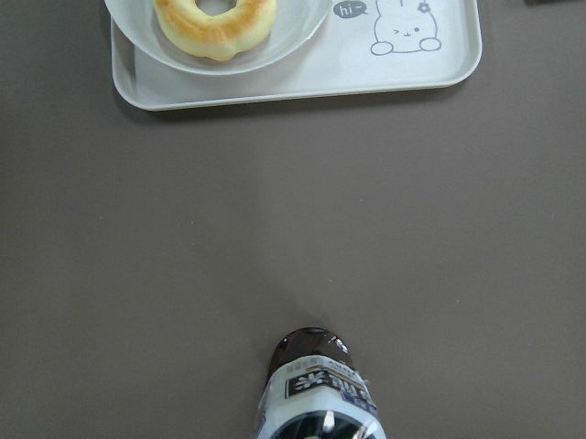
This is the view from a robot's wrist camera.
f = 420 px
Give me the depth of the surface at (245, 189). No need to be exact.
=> 35 cm.
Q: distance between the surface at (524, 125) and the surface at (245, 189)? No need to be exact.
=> 24 cm.
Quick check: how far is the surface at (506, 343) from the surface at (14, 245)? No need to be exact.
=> 41 cm.
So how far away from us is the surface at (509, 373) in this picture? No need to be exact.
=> 33 cm.
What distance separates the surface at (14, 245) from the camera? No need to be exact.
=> 35 cm.
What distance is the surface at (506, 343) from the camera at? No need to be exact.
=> 34 cm.
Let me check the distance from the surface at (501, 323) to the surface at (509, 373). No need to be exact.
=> 4 cm.
